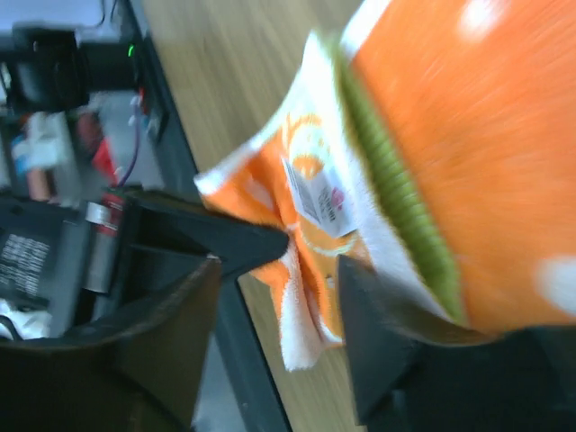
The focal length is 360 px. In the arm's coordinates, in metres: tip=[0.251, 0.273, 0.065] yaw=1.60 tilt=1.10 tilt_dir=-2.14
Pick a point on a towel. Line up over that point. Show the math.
Towel: pixel (415, 155)
Spot straight below the gripper: (323, 250)
Offset right in the image ≈ 0.037 m
Offset up in the image ≈ 0.048 m
Image right, in the arm's axes = (cos(yaw), sin(yaw)) = (cos(1.60), sin(1.60)) = (-0.029, 1.000)
Image up, in the arm's axes = (-sin(yaw), cos(yaw)) = (-1.000, -0.029)
Move = offset right × image right + offset up × image up = 0.037 × (-0.029, 1.000) + 0.048 × (-1.000, -0.029) = (-0.049, 0.036) m
Target = tip + move = (0.251, 0.273) + (-0.049, 0.036) = (0.202, 0.309) m
Distance to move = √((-0.049)² + 0.036²) = 0.061 m
Lined up before the move (within 0.02 m)? 0.061 ≥ 0.02, so no
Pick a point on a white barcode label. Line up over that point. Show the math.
White barcode label: pixel (319, 197)
Spot straight below the gripper: (323, 250)
Offset right in the image ≈ -0.003 m
Offset up in the image ≈ 0.024 m
Image right, in the arm's axes = (cos(yaw), sin(yaw)) = (cos(1.60), sin(1.60)) = (-0.029, 1.000)
Image up, in the arm's axes = (-sin(yaw), cos(yaw)) = (-1.000, -0.029)
Move = offset right × image right + offset up × image up = -0.003 × (-0.029, 1.000) + 0.024 × (-1.000, -0.029) = (-0.024, -0.004) m
Target = tip + move = (0.251, 0.273) + (-0.024, -0.004) = (0.227, 0.269) m
Distance to move = √((-0.024)² + (-0.004)²) = 0.024 m
Lined up before the move (within 0.02 m)? 0.024 ≥ 0.02, so no
